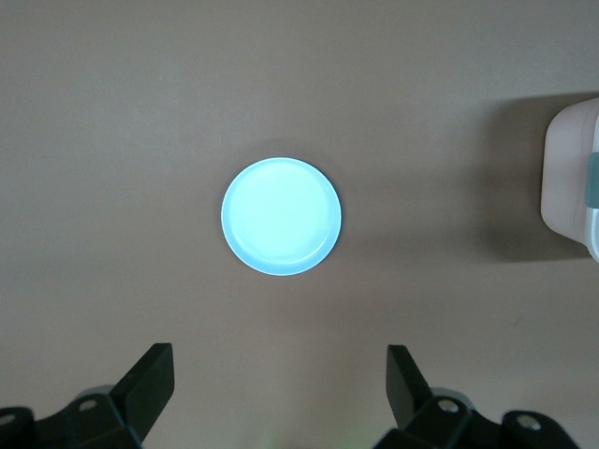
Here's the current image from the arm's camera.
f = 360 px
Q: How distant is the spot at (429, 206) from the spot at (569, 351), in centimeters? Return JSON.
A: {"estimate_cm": 36.7}
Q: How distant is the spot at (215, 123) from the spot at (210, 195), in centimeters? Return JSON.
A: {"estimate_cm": 11.0}
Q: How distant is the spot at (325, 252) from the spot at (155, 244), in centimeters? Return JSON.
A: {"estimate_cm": 27.7}
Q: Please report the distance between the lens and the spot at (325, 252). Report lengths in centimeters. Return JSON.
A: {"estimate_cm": 57.6}
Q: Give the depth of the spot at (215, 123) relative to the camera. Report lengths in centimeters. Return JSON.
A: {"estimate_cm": 55.0}
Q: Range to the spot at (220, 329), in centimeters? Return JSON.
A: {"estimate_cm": 62.4}
